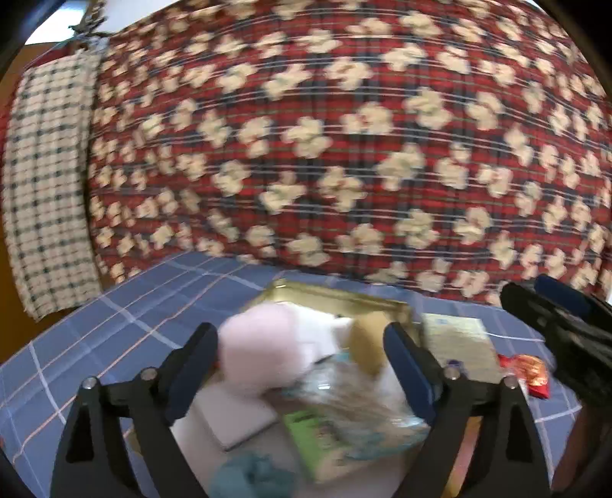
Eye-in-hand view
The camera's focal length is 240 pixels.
Looking through the camera, the tin at <336, 297> is about thirty-three centimetres away.
From the lens, the point at <158, 126> is about forty-one centimetres away.
The camera's distance to the point at <138, 354> comes out to twenty-three centimetres.
